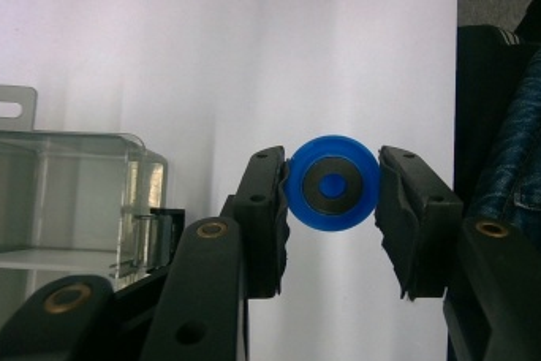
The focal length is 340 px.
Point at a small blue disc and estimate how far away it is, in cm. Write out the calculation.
Pixel: (331, 187)
Endpoints: (332, 136), (332, 230)
Size in the image = 230 - 136 = 94 px
Real size ≈ 2.6 cm
Distance from the camera = focal length × real size / size in the image = 340 × 2.6 / 94 = 9.4 cm
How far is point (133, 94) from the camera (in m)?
0.167
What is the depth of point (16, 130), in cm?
12.5
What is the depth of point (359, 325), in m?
0.159
